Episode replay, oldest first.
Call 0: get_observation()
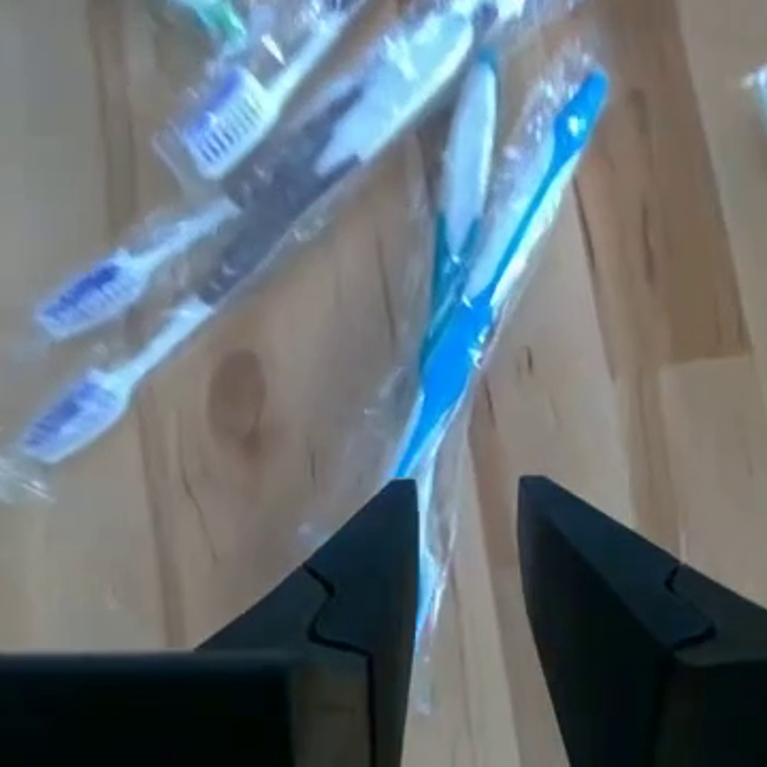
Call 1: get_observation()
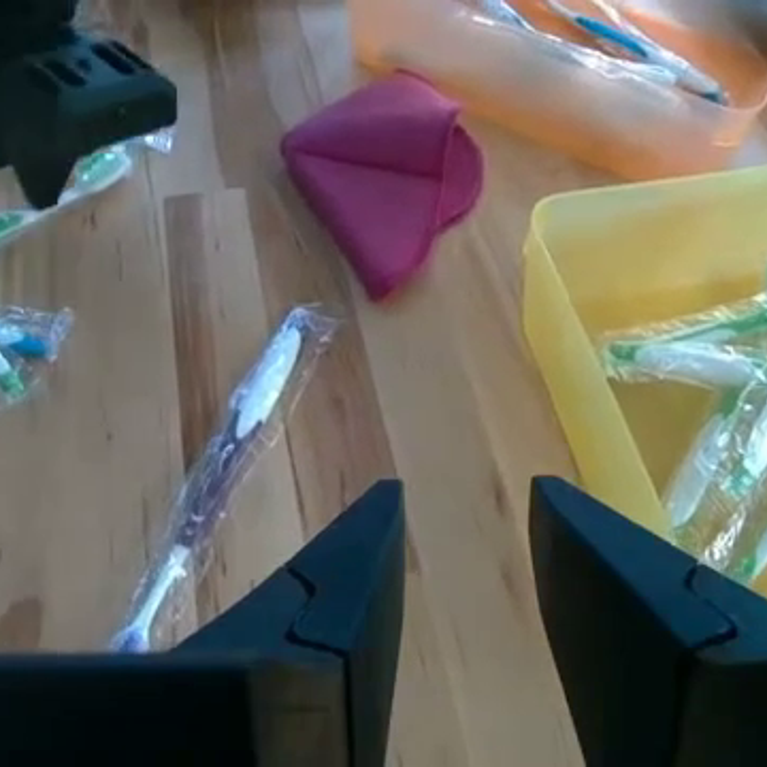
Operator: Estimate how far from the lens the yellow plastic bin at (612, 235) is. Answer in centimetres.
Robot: 31.6
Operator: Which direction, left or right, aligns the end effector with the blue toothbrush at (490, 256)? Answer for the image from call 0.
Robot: right
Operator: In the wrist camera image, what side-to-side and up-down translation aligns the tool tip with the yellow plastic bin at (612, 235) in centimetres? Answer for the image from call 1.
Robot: right: 8.1; up: 0.7
